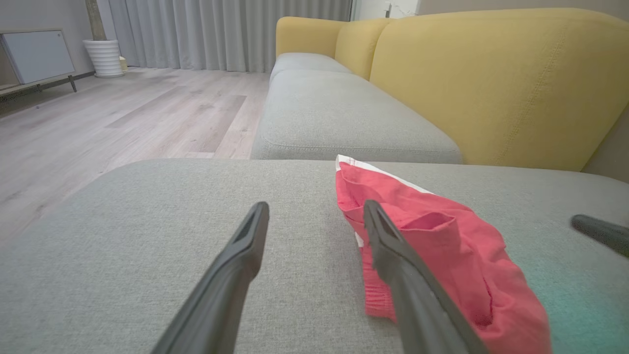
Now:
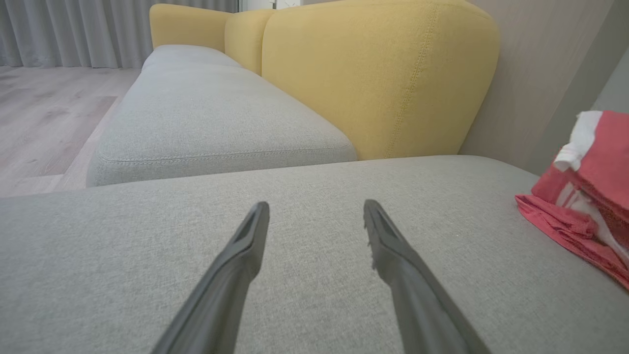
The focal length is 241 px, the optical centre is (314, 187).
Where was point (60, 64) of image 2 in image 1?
[205, 67]
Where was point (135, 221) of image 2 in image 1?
[313, 181]
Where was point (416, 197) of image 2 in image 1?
[522, 198]
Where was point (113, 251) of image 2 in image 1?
[308, 195]
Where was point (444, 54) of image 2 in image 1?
[574, 69]
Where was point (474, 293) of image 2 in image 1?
[563, 269]
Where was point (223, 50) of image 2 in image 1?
[333, 56]
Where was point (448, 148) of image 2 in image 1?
[568, 164]
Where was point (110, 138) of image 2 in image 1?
[271, 129]
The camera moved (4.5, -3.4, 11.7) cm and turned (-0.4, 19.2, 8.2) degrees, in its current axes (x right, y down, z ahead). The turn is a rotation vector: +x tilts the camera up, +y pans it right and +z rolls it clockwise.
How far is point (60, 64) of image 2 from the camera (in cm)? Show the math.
In image 1: (205, 67)
Lens distortion: too large to triangulate
Depth ≈ 244.9 cm
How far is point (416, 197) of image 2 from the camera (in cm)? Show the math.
In image 1: (522, 198)
Lens distortion: too large to triangulate
Depth ≈ 30.8 cm
